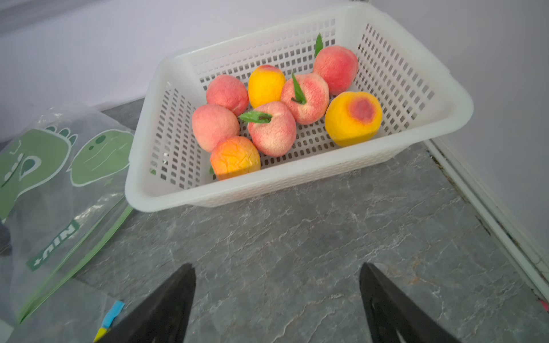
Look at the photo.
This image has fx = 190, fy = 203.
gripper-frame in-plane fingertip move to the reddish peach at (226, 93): left by 8.2cm, up by 4.9cm
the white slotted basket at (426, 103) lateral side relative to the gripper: right
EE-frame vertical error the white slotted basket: up by 5.1cm
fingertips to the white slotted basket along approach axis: 16.5cm
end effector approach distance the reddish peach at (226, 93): 25.8cm
